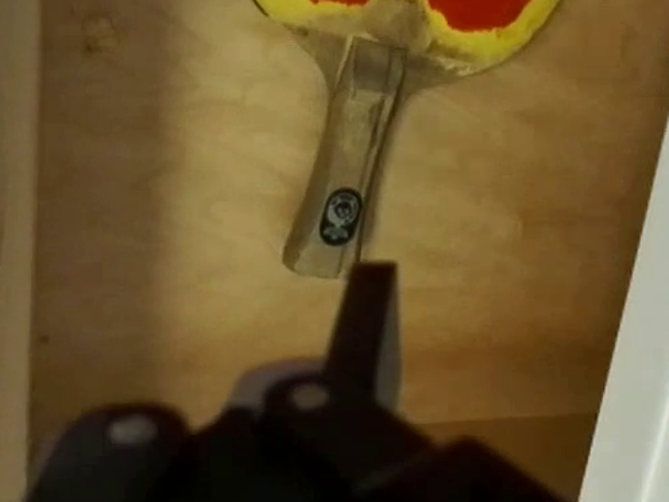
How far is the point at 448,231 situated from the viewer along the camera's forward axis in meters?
0.466

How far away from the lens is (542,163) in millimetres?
461

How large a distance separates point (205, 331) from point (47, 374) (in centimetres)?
6.7

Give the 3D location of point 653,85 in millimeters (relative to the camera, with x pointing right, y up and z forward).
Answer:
(154, 80, 458)

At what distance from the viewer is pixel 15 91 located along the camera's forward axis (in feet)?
1.059

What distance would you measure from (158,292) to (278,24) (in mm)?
128

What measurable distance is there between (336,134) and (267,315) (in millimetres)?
95

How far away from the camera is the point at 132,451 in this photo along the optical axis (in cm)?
10.9

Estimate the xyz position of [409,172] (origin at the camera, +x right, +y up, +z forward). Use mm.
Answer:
(34, 36, 447)

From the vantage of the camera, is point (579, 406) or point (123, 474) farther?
point (579, 406)

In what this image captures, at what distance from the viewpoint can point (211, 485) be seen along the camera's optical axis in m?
0.115

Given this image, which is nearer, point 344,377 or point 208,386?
point 344,377

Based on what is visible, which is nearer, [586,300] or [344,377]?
[344,377]

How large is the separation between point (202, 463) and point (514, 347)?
0.405 meters

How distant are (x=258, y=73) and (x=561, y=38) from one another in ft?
0.456

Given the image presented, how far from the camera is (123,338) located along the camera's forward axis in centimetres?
45.1

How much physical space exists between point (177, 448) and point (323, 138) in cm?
32.6

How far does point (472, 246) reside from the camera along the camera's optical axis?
18.60 inches

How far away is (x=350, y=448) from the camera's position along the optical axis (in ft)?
0.353

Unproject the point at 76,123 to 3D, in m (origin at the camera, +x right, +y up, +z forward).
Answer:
(-0.100, 0.051, 0.404)

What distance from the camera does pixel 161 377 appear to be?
465mm

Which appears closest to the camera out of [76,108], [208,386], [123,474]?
[123,474]

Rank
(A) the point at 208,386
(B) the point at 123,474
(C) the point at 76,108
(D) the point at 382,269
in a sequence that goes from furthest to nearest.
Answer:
(A) the point at 208,386
(C) the point at 76,108
(D) the point at 382,269
(B) the point at 123,474
